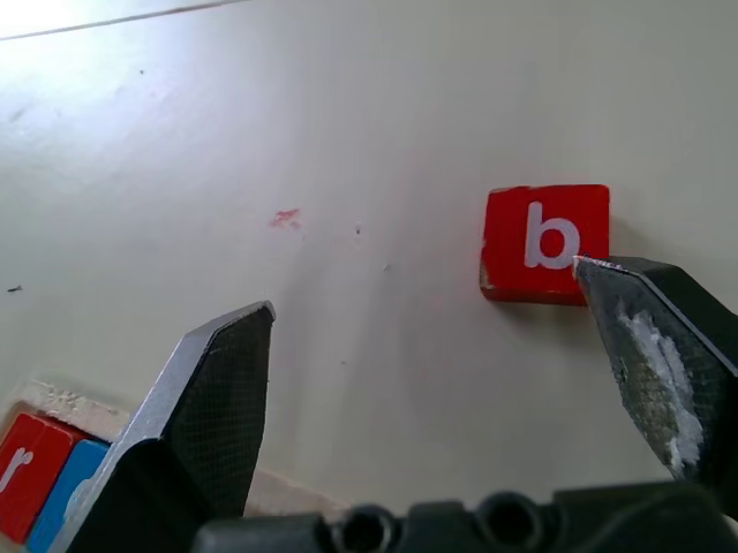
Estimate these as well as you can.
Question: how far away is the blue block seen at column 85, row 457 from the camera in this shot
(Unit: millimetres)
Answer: 132

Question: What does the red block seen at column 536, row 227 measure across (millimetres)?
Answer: 29

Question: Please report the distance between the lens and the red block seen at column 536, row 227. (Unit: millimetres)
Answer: 115

